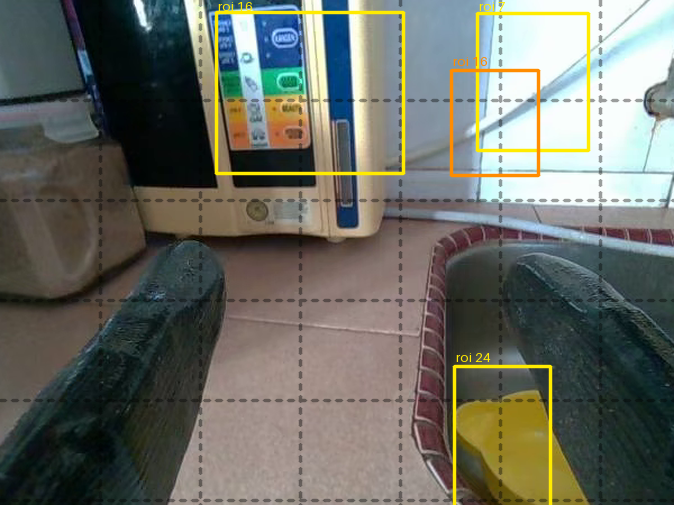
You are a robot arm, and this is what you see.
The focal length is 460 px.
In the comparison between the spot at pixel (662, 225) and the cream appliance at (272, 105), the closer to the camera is the cream appliance at (272, 105).
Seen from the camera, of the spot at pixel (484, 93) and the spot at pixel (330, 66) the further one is the spot at pixel (484, 93).
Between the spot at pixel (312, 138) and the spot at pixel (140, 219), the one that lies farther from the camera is the spot at pixel (140, 219).
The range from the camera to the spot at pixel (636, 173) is 46.7cm.
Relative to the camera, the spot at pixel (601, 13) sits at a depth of 41.8cm.
